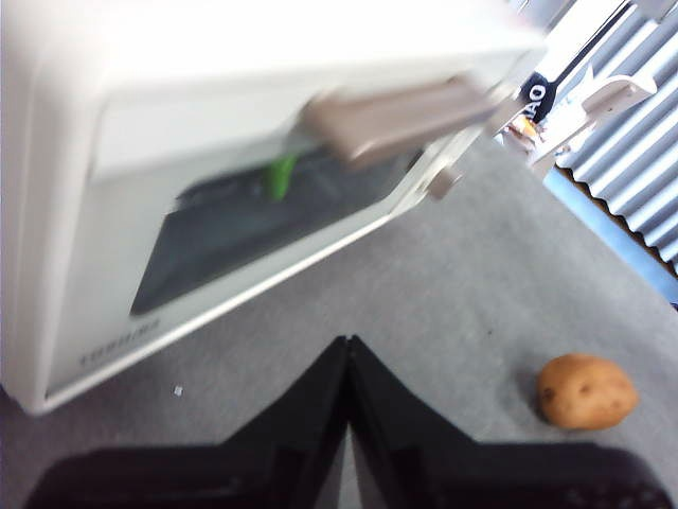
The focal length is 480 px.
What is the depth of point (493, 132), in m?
0.373
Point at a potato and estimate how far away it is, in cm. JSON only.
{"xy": [586, 391], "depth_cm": 38.9}
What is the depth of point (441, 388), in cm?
38.0
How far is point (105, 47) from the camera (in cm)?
10.7
